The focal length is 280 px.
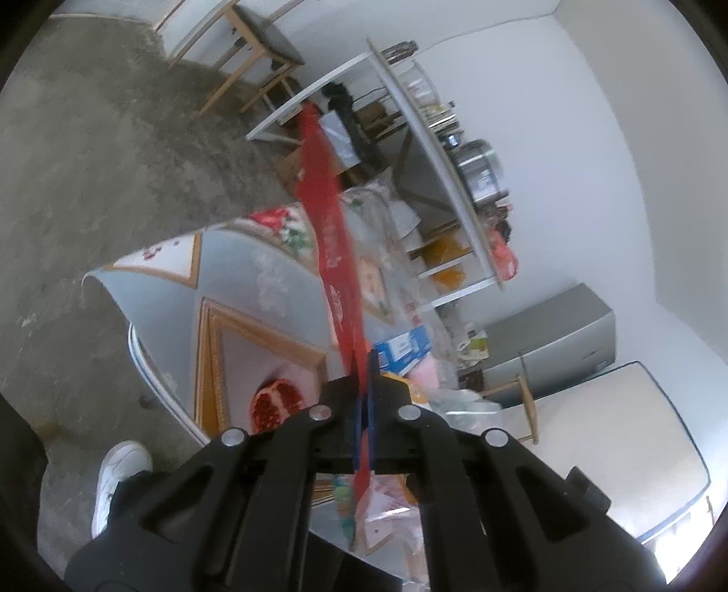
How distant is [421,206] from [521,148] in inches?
43.05

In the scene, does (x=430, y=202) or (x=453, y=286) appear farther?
(x=453, y=286)

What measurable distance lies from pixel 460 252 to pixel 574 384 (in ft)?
5.078

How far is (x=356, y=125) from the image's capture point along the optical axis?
3.750 feet

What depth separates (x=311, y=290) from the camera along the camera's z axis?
275 millimetres

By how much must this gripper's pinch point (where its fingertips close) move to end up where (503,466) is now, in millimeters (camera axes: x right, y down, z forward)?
(35, 10, -77)

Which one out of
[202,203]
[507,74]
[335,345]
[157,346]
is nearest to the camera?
[157,346]

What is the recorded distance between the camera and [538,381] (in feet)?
6.296

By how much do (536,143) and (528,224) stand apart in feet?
2.450

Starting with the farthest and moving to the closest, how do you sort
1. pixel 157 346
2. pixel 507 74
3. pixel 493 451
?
1. pixel 507 74
2. pixel 157 346
3. pixel 493 451

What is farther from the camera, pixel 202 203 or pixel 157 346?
pixel 202 203

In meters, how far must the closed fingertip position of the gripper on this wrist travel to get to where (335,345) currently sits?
0.148

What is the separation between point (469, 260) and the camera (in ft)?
7.606

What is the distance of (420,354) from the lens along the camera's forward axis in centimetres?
39.9

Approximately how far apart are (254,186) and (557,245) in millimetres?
2452

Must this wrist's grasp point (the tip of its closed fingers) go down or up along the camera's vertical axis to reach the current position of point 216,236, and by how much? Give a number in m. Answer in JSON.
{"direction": "up", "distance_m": 0.076}

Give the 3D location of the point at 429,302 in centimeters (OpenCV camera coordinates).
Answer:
(19.6, 3.8, 84.3)

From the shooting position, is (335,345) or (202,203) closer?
(335,345)

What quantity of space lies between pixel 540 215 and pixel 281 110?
218.0cm

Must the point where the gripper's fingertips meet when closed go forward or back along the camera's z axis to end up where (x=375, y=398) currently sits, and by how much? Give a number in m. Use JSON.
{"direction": "back", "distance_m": 0.044}

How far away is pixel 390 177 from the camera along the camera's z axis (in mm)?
1580

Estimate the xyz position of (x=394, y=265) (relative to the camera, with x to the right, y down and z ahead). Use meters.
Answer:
(0.065, -0.055, 0.627)

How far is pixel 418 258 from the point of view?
6.678ft

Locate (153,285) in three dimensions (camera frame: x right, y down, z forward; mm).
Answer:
(-119, -2, 124)

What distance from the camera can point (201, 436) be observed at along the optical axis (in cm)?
11.7

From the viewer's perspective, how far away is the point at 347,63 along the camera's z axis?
3.021 ft

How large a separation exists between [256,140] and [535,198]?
7.205 feet
